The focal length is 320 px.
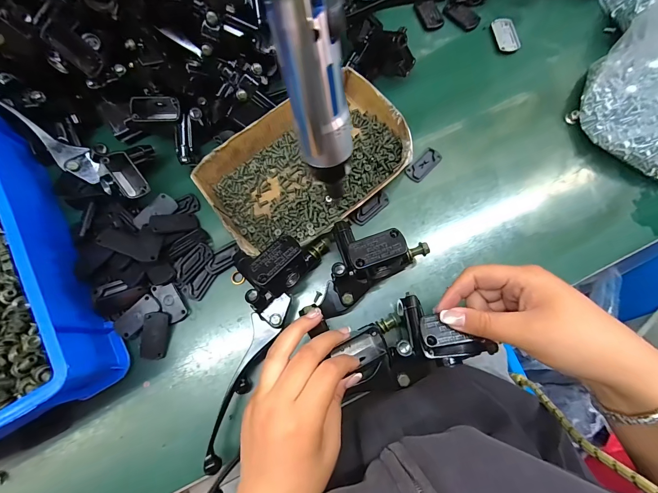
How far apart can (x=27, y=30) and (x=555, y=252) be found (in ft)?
1.884

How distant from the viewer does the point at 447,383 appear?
353mm

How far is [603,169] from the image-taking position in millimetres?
380

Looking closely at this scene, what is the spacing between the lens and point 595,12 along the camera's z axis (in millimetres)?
429

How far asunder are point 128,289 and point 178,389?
11.8cm

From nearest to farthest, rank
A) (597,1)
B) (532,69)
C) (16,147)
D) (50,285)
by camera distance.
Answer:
(50,285) → (16,147) → (597,1) → (532,69)

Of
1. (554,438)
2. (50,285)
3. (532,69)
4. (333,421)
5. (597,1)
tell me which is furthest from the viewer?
(532,69)

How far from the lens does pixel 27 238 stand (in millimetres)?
290

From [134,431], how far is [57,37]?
404 mm

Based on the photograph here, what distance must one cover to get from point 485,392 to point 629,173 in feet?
0.986

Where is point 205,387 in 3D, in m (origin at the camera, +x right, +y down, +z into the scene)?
(-0.129, 0.147, 0.332)

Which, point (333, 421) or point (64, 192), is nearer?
point (333, 421)

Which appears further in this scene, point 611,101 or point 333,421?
point 611,101

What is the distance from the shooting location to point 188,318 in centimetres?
35.1

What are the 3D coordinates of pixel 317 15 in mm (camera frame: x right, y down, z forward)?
(-5, -114, 157)

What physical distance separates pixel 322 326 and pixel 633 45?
1.446ft

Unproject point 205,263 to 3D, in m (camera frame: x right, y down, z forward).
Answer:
(-0.136, 0.019, 0.351)

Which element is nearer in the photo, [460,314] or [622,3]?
[460,314]

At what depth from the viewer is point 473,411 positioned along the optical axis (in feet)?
1.066

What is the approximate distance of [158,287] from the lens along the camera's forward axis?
34.8cm

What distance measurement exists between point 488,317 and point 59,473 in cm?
43.8

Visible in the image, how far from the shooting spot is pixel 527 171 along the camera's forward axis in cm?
89.1

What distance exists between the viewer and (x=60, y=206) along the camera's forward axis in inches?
15.01
